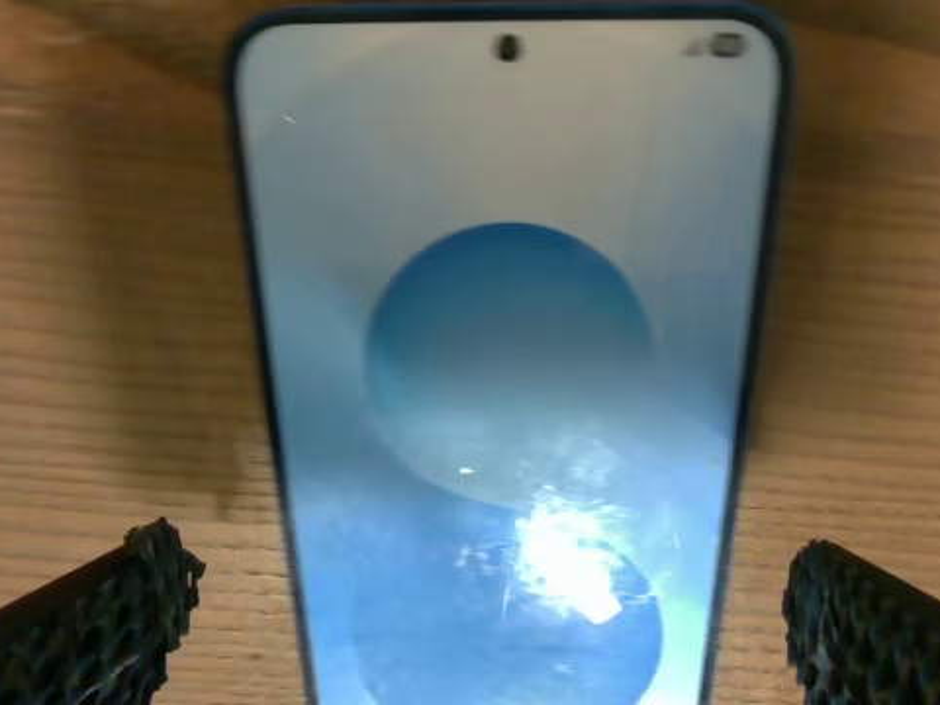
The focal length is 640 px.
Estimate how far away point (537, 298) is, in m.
0.092
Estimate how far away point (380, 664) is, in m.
0.114
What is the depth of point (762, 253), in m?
0.091
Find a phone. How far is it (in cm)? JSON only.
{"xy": [508, 159], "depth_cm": 8.6}
